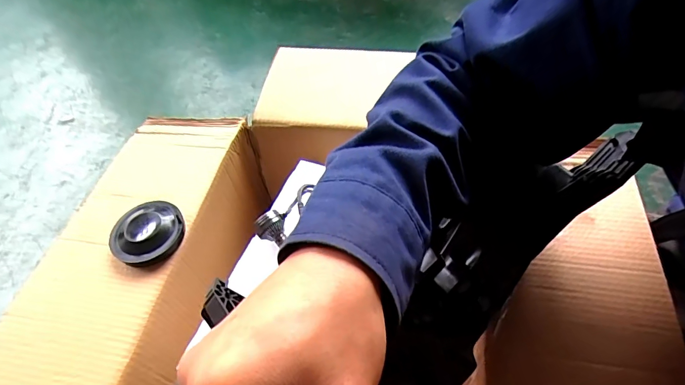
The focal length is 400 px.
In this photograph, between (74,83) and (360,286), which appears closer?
(360,286)

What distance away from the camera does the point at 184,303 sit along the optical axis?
470mm

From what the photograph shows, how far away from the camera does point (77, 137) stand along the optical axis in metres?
1.029

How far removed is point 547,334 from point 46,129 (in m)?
1.235

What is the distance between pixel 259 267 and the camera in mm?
445

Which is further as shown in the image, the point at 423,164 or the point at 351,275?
the point at 423,164

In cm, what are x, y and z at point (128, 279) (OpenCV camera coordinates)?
(-23.3, 9.5, 43.3)

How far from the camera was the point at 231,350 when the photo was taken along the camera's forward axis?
145 mm

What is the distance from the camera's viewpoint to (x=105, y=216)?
47.9cm

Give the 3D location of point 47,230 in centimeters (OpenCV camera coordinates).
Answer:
(-64.4, 8.3, 86.8)

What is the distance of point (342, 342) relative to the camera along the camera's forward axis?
0.509 feet

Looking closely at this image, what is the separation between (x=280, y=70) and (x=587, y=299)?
478 millimetres

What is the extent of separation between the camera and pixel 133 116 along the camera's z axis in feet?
3.624

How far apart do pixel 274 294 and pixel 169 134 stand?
47.3 centimetres

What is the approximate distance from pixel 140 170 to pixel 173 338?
270mm

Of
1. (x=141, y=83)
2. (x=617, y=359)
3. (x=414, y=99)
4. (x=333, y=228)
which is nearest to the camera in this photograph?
(x=333, y=228)

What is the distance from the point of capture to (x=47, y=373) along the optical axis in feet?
1.231

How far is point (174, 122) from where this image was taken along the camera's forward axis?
0.579 meters

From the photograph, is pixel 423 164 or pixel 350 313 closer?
pixel 350 313

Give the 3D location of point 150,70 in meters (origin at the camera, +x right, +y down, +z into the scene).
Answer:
(-0.551, -0.350, 1.152)

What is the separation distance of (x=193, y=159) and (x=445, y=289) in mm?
400

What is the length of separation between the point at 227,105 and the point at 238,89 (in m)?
0.060

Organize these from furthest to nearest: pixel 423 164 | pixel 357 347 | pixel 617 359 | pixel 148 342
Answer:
pixel 148 342, pixel 617 359, pixel 423 164, pixel 357 347
